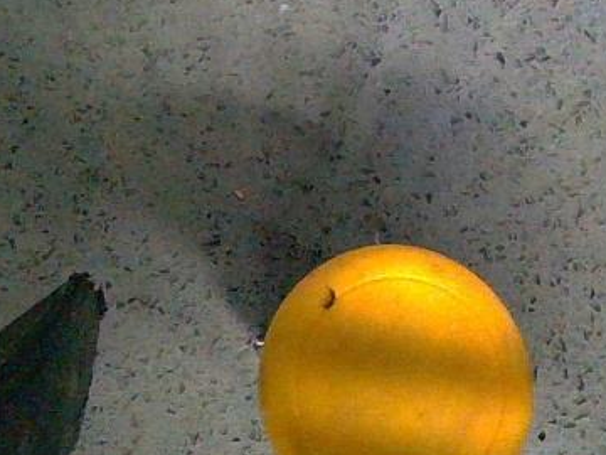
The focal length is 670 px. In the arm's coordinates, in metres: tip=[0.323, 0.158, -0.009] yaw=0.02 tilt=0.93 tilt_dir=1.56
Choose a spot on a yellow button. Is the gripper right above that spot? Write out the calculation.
Yellow button: pixel (396, 373)
Spot straight below the gripper: (363, 301)
Gap right in the picture ≈ 0.003 m
Gap up in the picture ≈ -0.011 m
Picture right, in the arm's axes = (cos(yaw), sin(yaw)) = (cos(0.02), sin(0.02)) = (1.000, 0.020)
Picture up, in the arm's axes = (-sin(yaw), cos(yaw)) = (-0.020, 1.000)
Move = gap right * picture right + gap up * picture up = 0.003 * (1.000, 0.020) + (-0.011) * (-0.020, 1.000) = (0.003, -0.011) m
Target = tip + move = (0.323, 0.158) + (0.003, -0.011) = (0.326, 0.147) m
Distance to move = sqrt(0.003^2 + (-0.011)^2) = 0.011 m
Lined up (within 0.02 m)? 0.011 < 0.02, so yes
